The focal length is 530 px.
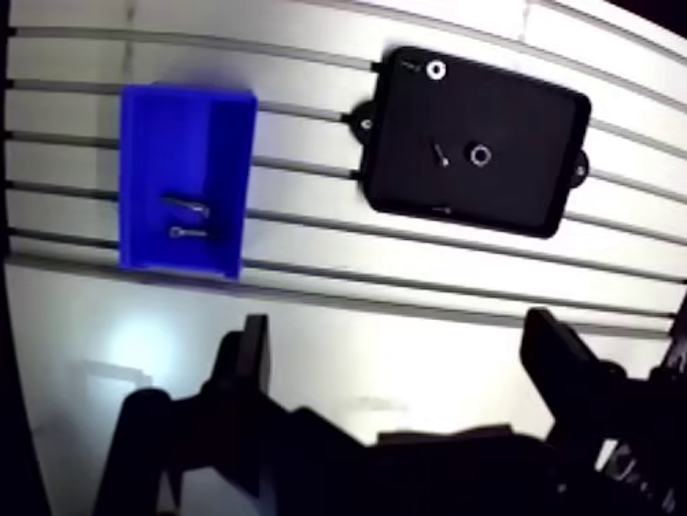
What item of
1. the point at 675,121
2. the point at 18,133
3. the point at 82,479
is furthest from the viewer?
the point at 82,479

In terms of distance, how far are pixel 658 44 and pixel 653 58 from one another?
0.018m

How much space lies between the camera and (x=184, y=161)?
44.7 centimetres

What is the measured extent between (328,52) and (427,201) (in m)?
0.161

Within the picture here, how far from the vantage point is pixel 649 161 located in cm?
49.6

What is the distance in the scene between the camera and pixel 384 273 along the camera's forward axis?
51.7 cm

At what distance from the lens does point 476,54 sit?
0.437 metres

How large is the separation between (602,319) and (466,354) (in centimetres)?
18.1

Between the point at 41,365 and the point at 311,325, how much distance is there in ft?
1.009

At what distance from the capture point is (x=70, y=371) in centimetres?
51.5

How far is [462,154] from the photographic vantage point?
1.533 feet

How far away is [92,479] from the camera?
0.588 metres

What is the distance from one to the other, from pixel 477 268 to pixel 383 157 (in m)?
0.156

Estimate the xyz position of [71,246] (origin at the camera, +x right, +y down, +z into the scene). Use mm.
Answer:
(-267, -12, 470)

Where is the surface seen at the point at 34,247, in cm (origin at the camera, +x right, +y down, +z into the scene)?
(-31.0, -1.1, 46.5)

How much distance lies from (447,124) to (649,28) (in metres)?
0.251

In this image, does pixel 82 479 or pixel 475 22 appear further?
pixel 82 479

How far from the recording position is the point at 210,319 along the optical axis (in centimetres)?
50.5

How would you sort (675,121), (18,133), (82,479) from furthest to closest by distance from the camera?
1. (82,479)
2. (675,121)
3. (18,133)

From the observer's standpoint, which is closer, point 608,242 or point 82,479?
point 608,242

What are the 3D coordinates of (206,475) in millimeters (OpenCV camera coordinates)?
(-166, 269, 596)

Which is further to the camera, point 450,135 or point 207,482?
point 207,482

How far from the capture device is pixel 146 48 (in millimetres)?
403
